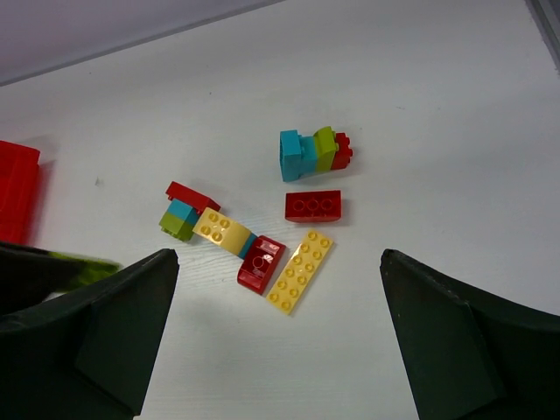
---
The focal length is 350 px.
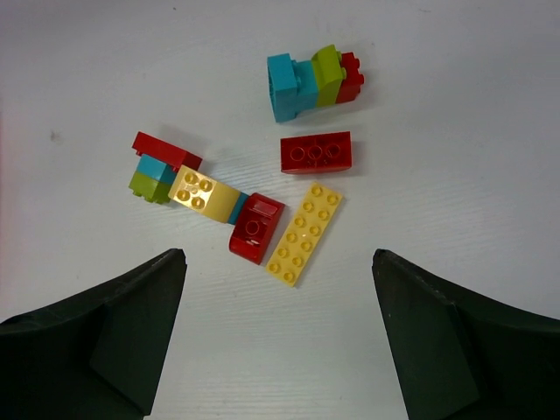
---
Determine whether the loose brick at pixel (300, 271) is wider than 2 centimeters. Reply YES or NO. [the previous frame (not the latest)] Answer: YES
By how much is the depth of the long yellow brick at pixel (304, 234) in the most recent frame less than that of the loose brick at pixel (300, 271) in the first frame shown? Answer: 6.5 centimeters
